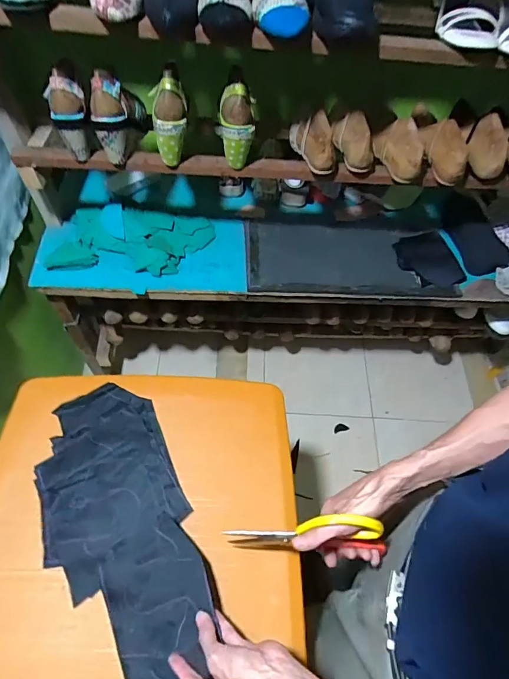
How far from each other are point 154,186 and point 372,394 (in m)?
1.088

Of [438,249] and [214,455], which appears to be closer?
[214,455]

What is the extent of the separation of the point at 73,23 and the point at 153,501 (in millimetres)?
732

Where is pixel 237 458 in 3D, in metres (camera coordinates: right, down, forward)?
(-0.029, 0.200, 0.683)

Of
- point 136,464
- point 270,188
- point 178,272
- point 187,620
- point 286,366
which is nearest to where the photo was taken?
point 187,620

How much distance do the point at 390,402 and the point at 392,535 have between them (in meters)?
1.078

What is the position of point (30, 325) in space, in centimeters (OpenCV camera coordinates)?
(-60.9, -3.8, 111.1)

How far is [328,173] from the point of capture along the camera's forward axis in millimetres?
849

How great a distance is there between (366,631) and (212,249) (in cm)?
85.8

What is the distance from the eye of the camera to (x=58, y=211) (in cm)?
104.3

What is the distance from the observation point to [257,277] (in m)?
1.011

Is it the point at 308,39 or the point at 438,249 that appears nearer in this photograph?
the point at 308,39

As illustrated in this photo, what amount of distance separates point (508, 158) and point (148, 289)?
85.1 cm

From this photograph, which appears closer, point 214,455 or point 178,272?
point 214,455

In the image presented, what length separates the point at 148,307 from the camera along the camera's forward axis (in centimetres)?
122.8

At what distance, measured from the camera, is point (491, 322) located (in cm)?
127.2

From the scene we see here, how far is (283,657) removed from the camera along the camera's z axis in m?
0.435

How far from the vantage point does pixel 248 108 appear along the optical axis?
2.401ft

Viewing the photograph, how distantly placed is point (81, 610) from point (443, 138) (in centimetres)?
105.7

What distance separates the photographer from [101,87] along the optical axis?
2.298ft

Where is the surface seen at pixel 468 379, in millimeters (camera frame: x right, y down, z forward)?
(880, 166, 1675)

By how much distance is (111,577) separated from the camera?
1.880ft

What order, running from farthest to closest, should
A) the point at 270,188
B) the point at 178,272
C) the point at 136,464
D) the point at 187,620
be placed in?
the point at 270,188
the point at 178,272
the point at 136,464
the point at 187,620
